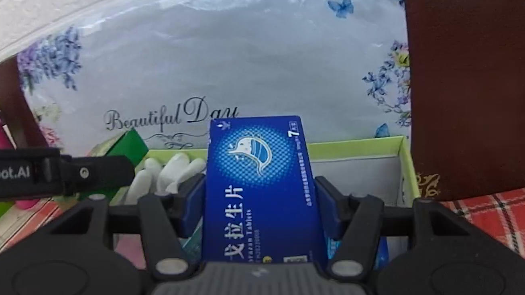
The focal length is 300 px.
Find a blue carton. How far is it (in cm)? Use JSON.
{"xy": [261, 208], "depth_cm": 12.3}
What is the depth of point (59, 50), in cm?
29.6
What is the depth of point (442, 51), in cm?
20.8
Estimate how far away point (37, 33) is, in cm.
32.5
